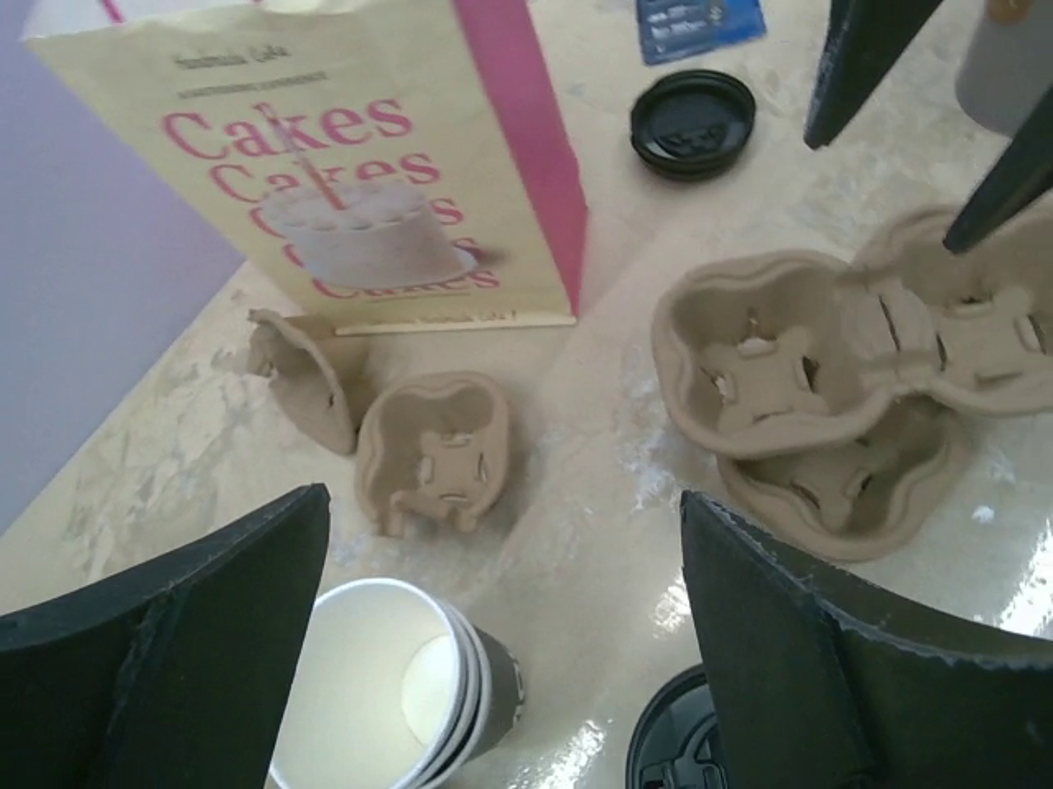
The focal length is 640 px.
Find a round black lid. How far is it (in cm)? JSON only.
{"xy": [693, 119], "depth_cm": 49.3}
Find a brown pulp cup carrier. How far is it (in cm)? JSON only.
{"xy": [436, 431], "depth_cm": 45.8}
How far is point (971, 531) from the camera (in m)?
0.35
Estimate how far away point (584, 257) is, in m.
0.49
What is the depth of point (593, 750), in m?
0.35
